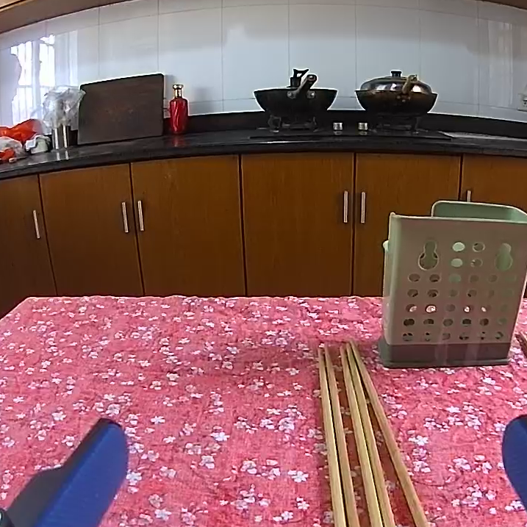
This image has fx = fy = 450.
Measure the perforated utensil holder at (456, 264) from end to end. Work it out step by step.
Physical size ≈ 15.6 cm
Endpoints: (454, 365), (463, 202)
Size in the image = √((463 − 454)² + (365 − 202)²) = 163 px
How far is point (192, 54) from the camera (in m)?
1.755
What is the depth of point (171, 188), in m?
1.433
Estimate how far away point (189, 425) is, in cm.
32.9
